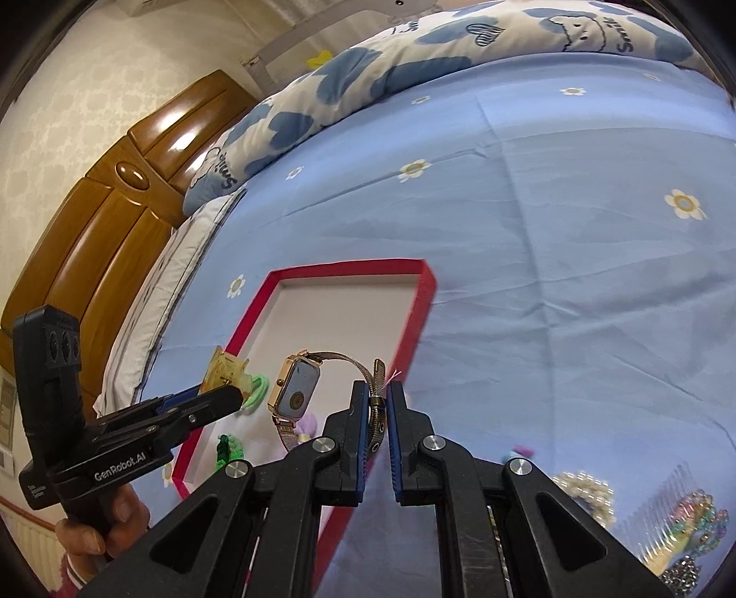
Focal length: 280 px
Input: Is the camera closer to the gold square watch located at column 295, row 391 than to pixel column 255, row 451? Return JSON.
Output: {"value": true}
